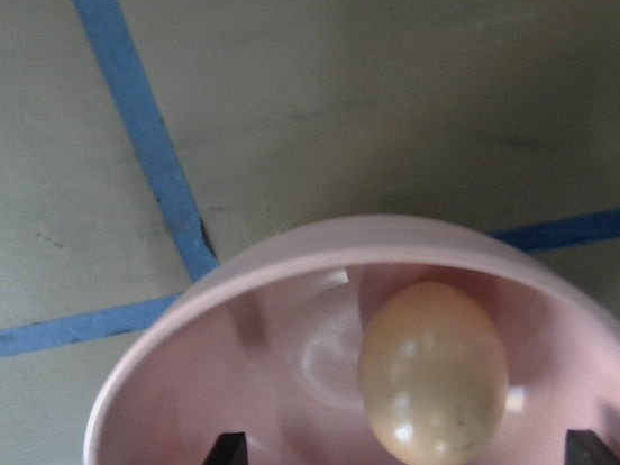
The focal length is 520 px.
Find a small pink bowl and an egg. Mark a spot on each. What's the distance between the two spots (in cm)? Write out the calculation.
Small pink bowl: at (253, 354), depth ≈ 15.5 cm
Egg: at (432, 359), depth ≈ 13.7 cm
Gap across the image ≈ 5.1 cm
Depth gap = 15.5 - 13.7 = 1.8 cm
Straight-line distance = √(gap across the image² + depth gap²) = √(5.1² + 1.8²) = 5.4 cm
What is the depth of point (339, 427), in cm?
17.5
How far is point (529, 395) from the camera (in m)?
0.157
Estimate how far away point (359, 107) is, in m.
0.134
